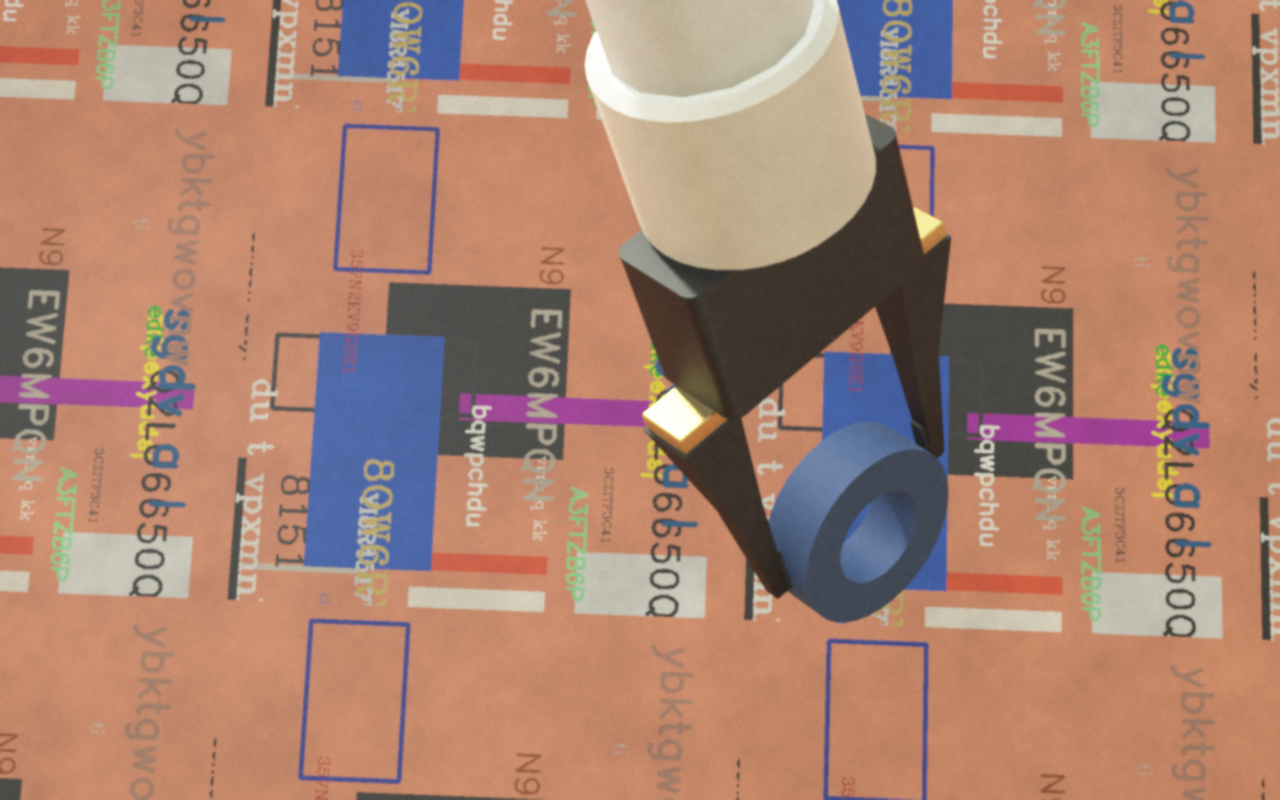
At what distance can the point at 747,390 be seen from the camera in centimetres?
57.0

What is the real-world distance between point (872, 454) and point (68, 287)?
3.446 ft

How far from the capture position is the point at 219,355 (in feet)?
5.096

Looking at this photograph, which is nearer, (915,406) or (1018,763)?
(915,406)

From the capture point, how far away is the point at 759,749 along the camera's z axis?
1.500 metres

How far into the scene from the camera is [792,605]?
1519 mm

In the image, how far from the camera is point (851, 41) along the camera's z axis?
5.253ft

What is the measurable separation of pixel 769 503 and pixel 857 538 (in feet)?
2.821

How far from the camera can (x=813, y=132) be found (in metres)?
0.518

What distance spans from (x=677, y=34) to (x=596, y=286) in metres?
1.070

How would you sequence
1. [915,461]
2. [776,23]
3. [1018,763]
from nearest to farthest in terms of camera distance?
[776,23] < [915,461] < [1018,763]

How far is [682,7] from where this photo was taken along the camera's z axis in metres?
0.489

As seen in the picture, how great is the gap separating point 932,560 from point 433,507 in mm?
358

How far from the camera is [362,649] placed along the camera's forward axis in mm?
1512

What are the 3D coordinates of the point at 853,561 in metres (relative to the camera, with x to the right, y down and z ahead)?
(0.067, 0.050, 0.668)

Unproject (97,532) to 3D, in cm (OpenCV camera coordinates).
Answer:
(-38.7, 9.4, 152.8)

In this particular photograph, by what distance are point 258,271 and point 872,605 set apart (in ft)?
3.209

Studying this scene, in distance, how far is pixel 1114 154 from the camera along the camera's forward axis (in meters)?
1.585

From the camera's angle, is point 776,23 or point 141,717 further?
point 141,717

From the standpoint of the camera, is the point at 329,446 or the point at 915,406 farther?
the point at 329,446

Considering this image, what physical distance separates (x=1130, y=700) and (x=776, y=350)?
1.011 meters

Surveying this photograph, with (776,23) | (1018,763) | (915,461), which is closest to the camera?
(776,23)

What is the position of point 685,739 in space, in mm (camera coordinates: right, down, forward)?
(32, 238, 1501)
